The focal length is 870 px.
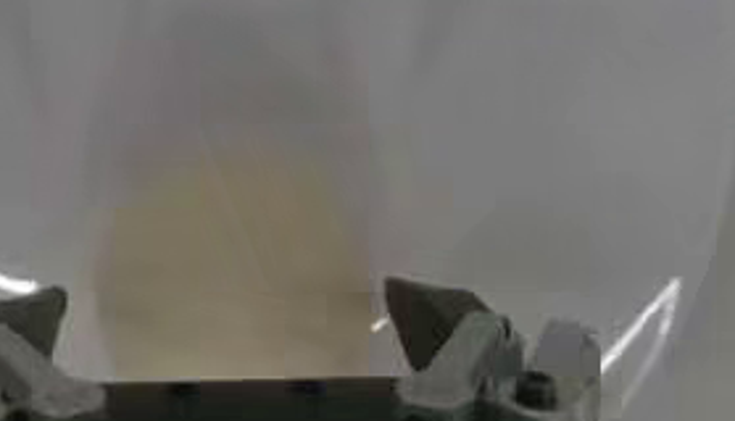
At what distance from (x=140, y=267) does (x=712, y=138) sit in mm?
184

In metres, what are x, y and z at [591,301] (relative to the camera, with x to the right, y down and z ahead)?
(0.067, 0.027, 0.291)

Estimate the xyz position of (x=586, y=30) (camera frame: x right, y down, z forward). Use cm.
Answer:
(6.7, -5.7, 28.2)

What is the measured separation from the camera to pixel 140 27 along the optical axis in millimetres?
251

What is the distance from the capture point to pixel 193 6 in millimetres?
255

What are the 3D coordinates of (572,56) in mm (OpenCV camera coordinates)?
(62, -49, 283)

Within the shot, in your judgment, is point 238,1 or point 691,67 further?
point 691,67

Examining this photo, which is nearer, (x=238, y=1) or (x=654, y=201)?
(x=238, y=1)

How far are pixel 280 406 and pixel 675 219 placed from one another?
175 millimetres

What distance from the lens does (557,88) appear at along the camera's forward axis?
28.3 centimetres

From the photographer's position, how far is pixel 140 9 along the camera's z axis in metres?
0.251

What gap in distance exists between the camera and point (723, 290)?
302 millimetres

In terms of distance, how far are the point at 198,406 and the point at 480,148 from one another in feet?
0.486

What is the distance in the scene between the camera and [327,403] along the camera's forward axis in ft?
0.541

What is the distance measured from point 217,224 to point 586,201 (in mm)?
115

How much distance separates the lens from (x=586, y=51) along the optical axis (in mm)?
283

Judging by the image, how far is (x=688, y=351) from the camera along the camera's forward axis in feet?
0.989

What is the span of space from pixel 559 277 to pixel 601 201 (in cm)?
2.7

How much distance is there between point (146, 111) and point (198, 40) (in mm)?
27

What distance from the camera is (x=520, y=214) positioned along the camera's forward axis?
0.935ft
